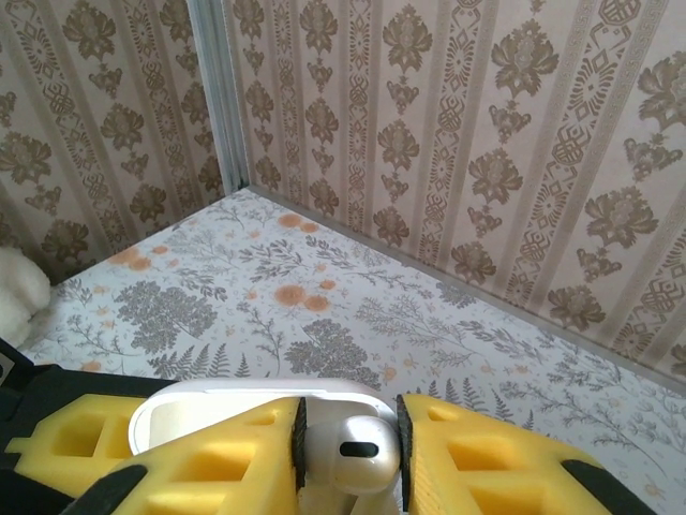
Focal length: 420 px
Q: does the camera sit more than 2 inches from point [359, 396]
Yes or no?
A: yes
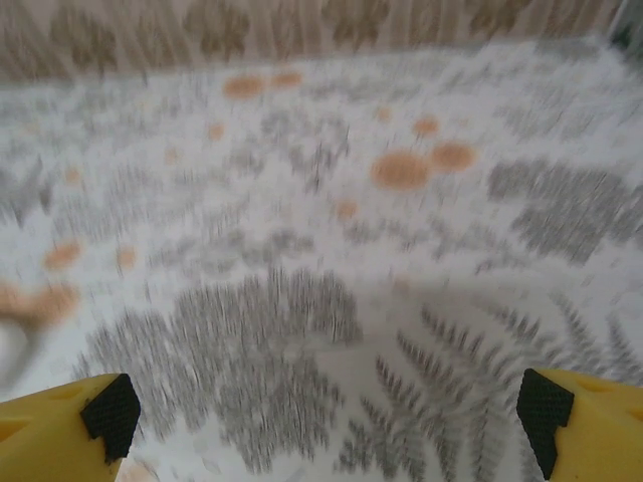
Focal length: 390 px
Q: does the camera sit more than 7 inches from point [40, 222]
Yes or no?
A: yes
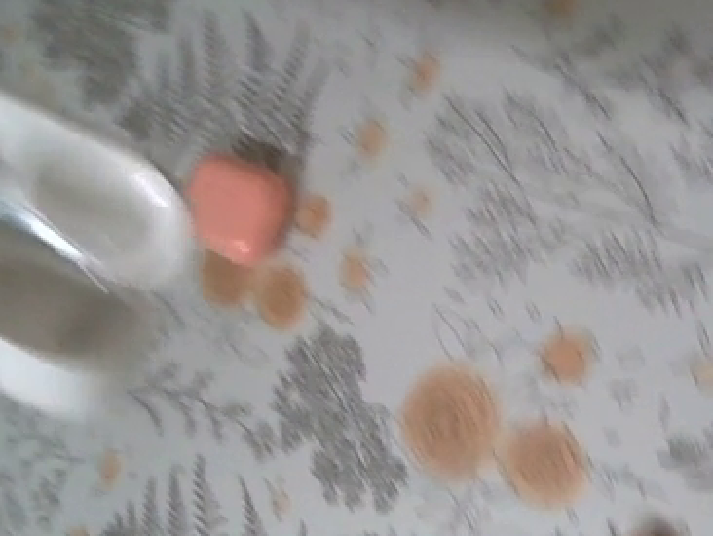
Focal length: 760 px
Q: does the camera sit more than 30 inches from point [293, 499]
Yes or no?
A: no
